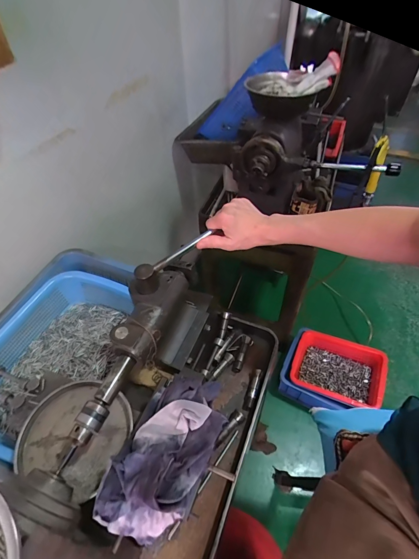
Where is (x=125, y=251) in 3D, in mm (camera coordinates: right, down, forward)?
(-284, -94, 1035)

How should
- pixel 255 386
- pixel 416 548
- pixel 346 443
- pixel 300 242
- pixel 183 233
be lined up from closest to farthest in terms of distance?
pixel 416 548 < pixel 300 242 < pixel 346 443 < pixel 255 386 < pixel 183 233

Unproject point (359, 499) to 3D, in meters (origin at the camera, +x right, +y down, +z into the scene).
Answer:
(0.168, 0.246, 0.340)

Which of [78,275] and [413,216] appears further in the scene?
[78,275]

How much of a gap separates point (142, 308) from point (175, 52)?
3.244 ft

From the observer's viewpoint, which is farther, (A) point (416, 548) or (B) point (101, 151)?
(B) point (101, 151)

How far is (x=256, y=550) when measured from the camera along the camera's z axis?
0.690 meters

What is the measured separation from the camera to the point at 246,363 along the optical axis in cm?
65.5

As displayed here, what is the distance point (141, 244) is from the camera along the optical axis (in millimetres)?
1101

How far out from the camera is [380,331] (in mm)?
1459

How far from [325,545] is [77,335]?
55.0cm

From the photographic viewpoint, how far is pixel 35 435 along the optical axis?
419 millimetres

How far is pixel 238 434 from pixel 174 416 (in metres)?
0.257

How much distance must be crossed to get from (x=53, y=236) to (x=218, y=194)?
0.523m

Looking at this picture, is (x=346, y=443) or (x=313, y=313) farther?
(x=313, y=313)

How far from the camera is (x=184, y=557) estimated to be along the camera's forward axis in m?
0.460

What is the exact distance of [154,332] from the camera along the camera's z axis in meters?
0.433

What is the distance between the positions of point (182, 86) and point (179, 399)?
1.121m

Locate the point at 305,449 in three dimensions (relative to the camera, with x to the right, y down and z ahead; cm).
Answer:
(36.1, 64.0, 114.2)

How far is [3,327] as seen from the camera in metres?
0.586

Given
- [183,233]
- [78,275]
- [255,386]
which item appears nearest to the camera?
[255,386]

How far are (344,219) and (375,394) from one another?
0.954 m

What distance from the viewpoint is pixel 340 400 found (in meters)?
1.085
